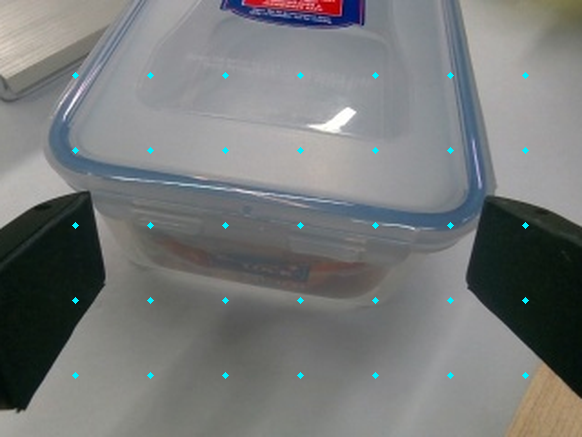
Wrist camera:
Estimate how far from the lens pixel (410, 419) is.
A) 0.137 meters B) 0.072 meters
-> A
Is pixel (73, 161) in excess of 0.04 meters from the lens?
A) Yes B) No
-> A
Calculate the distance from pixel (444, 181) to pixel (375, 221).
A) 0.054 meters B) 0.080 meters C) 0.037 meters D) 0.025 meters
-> D
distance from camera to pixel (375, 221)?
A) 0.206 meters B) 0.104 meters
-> B
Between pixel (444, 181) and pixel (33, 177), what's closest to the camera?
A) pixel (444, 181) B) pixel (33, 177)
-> A
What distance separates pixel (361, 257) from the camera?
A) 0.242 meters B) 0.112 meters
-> B
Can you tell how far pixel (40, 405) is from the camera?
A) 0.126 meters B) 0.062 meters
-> A
